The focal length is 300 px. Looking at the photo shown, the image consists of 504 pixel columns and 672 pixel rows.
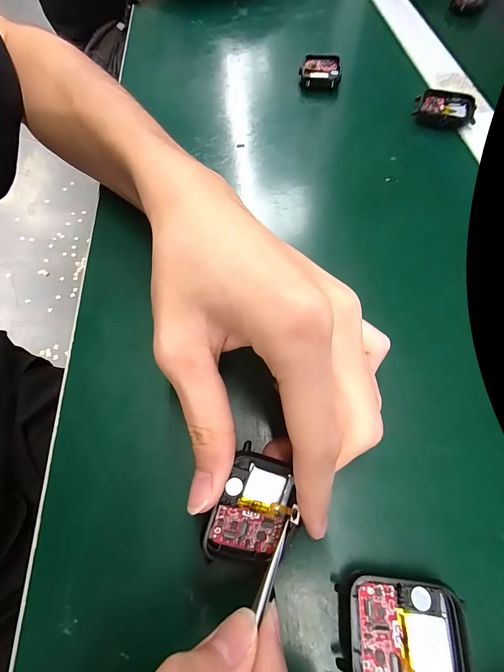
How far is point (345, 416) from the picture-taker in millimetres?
116

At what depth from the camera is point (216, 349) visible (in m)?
0.12

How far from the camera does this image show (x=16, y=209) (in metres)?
1.27

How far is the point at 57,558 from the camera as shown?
0.13 metres

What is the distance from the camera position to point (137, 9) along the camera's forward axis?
37.5cm

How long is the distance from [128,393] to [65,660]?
10.6cm

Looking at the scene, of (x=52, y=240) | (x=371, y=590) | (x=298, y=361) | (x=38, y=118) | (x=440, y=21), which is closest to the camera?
(x=298, y=361)

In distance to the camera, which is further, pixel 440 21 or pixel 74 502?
pixel 440 21

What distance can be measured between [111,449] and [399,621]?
14.3cm

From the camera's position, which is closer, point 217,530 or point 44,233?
point 217,530

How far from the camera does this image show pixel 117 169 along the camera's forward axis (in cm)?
16.9

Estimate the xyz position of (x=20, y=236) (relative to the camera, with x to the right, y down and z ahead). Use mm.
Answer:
(-963, -415, 1230)

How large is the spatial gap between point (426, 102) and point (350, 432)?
0.30 m

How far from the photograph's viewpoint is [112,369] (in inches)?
6.60

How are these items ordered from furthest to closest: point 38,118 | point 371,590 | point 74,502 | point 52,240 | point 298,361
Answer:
point 52,240, point 38,118, point 74,502, point 371,590, point 298,361

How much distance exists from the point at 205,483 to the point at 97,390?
87mm

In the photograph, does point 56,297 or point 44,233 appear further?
point 44,233

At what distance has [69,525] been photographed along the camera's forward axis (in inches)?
5.42

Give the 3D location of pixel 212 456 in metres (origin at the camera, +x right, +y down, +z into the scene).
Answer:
(-0.016, 0.047, 0.116)

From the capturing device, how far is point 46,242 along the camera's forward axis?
121.7 centimetres

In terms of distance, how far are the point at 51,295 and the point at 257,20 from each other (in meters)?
1.07

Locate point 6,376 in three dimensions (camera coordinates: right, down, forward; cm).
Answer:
(-26.2, 4.3, 31.5)

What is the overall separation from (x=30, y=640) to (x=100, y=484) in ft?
0.19
